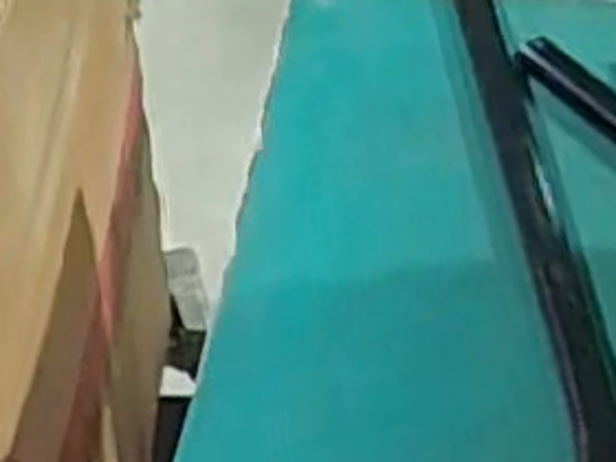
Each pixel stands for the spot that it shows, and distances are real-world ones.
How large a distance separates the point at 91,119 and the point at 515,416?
0.512m

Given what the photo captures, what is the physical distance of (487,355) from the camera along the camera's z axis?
0.777 m

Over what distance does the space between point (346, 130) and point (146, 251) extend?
64.6 centimetres

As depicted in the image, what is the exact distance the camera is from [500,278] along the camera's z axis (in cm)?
80.8

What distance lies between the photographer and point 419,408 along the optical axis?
2.465 ft

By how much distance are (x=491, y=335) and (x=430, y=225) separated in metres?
0.082

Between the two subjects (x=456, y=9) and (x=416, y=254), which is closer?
(x=416, y=254)

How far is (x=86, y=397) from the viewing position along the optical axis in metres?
1.150

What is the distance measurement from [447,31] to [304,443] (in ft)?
1.074

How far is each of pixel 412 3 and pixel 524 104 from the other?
122mm

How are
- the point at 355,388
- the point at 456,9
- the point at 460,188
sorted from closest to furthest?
the point at 355,388
the point at 460,188
the point at 456,9

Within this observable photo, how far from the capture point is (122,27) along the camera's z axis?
4.247ft

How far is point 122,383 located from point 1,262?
49.7cm

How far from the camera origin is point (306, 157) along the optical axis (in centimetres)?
87.3

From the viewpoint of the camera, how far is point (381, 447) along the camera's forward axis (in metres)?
0.732

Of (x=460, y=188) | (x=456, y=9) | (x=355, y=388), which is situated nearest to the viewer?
(x=355, y=388)

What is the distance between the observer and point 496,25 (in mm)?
954

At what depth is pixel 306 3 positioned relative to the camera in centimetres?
97.1

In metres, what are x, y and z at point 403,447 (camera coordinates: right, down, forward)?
(0.049, 0.110, 0.732)

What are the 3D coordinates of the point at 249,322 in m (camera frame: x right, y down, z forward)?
(-0.031, 0.049, 0.784)

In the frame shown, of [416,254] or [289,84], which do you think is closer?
[416,254]

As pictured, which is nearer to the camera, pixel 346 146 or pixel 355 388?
pixel 355 388

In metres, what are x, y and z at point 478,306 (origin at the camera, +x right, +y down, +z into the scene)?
(0.094, 0.042, 0.799)
